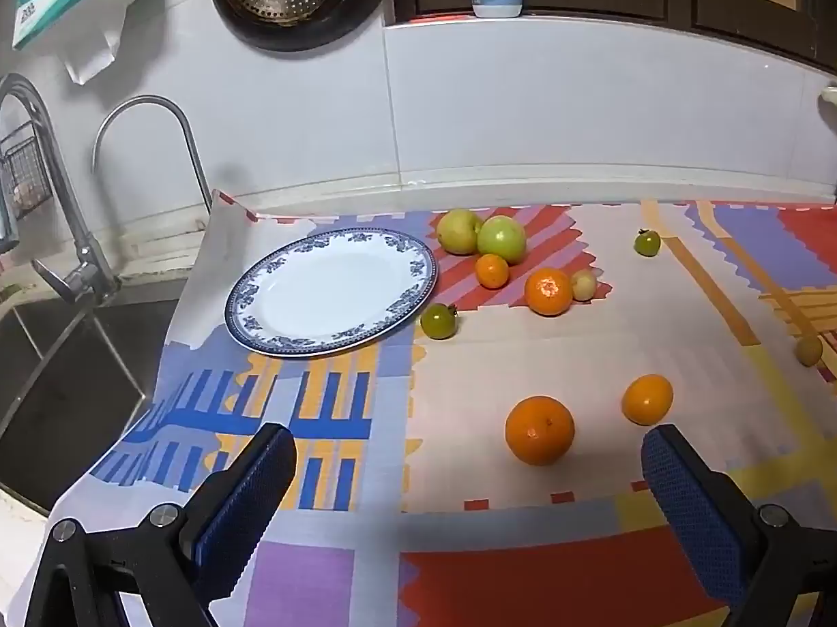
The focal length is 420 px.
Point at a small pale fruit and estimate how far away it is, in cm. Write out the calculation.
Position in the image: (456, 231)
Endpoints: (453, 254), (462, 209)
Size in pixels = √((462 − 453)² + (254 − 209)²) = 46 px
Physical size ≈ 4.8 cm
Distance from the camera = focal length × physical size / size in pixels = 420 × 4.8 / 46 = 43.8 cm
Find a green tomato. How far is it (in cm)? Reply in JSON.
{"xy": [437, 320], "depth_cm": 33.1}
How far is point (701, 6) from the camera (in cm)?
40.5
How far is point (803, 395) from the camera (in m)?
0.256
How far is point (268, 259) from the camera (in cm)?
44.8
